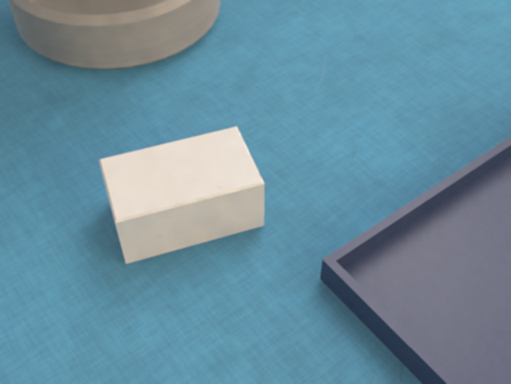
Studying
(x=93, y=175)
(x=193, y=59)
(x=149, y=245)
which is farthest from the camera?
(x=193, y=59)

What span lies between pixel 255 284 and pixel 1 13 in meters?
0.25

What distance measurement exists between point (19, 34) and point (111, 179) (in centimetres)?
16.5

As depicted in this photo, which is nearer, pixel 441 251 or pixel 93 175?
pixel 441 251

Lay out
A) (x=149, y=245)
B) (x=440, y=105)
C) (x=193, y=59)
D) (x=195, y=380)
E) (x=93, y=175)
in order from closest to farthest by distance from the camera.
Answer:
(x=195, y=380) → (x=149, y=245) → (x=93, y=175) → (x=440, y=105) → (x=193, y=59)

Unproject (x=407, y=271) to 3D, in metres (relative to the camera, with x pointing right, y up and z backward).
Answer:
(0.062, -0.032, -0.263)

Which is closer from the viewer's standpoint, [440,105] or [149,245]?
[149,245]

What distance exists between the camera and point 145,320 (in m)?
0.25

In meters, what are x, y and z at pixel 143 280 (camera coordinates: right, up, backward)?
(-0.046, -0.036, -0.265)

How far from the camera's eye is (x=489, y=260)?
267 millimetres

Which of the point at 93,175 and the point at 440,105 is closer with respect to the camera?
the point at 93,175

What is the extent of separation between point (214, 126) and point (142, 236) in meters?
0.09

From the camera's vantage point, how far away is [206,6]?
0.36m

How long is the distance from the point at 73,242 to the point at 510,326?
0.18m

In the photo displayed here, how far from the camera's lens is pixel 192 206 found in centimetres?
25.7

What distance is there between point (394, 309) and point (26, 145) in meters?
0.19

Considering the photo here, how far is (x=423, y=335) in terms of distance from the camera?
24.4 centimetres

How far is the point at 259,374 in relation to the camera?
23.7cm

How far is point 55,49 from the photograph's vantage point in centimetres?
34.8

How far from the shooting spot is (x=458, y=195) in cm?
29.0

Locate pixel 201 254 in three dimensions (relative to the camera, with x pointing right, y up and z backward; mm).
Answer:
(-23, -27, -273)

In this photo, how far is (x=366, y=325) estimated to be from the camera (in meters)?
0.25
